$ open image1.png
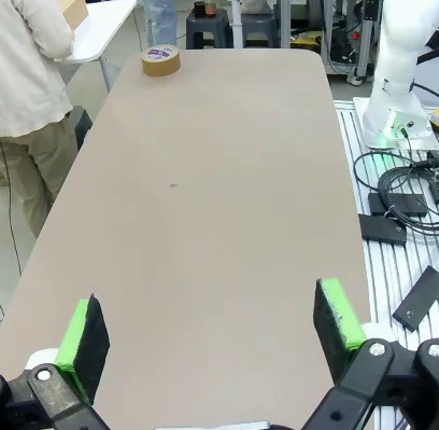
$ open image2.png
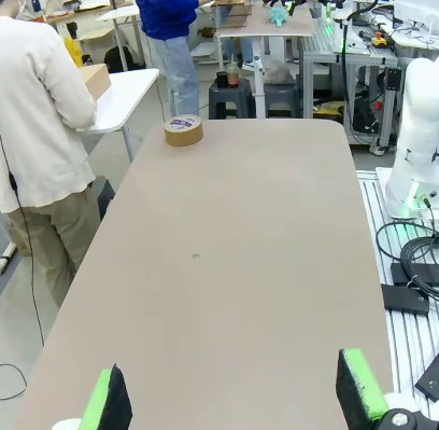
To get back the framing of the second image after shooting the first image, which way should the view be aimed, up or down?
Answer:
up
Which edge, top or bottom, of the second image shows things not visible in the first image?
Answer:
top
